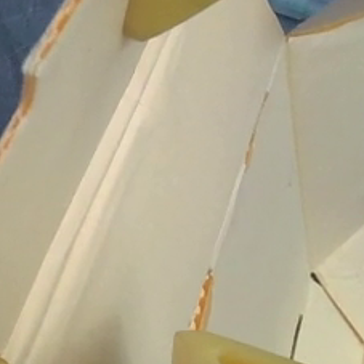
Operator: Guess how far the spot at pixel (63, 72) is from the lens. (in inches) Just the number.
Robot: 2.3
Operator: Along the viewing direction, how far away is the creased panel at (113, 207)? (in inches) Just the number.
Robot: 3.7
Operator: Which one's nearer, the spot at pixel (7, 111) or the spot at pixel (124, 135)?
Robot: spot at pixel (124, 135)
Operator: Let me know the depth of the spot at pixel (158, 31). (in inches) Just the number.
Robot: 3.0
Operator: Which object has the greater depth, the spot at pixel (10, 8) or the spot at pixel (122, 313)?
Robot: spot at pixel (10, 8)
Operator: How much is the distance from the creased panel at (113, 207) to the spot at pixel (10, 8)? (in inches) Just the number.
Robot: 9.2
